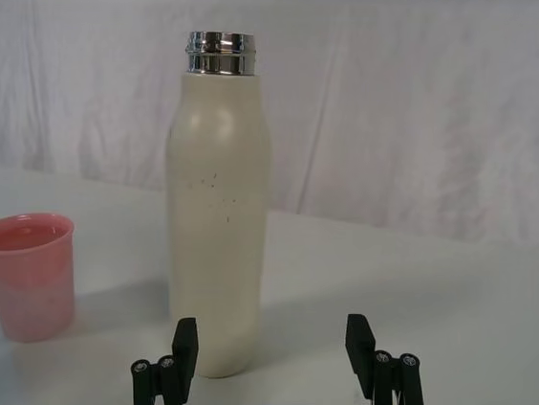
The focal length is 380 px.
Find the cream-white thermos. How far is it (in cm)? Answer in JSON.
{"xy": [217, 213], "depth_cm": 22.0}
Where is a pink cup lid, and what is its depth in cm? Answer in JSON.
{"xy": [26, 273], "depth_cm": 26.1}
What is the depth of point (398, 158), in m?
0.556
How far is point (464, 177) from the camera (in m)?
0.543
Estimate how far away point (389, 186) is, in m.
0.572
